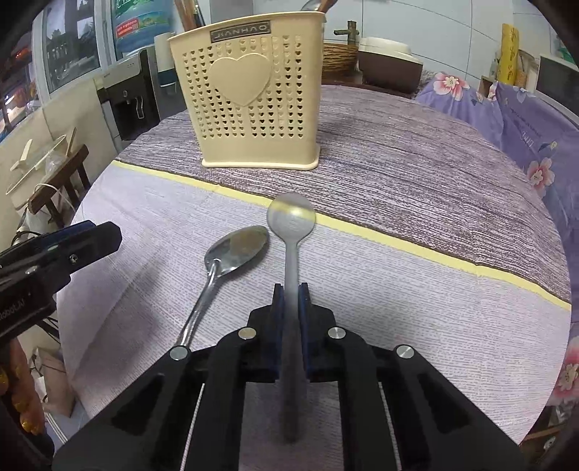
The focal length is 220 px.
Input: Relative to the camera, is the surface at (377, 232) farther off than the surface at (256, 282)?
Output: Yes
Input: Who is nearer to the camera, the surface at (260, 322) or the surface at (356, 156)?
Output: surface at (260, 322)
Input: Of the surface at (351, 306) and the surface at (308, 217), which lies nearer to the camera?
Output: surface at (351, 306)
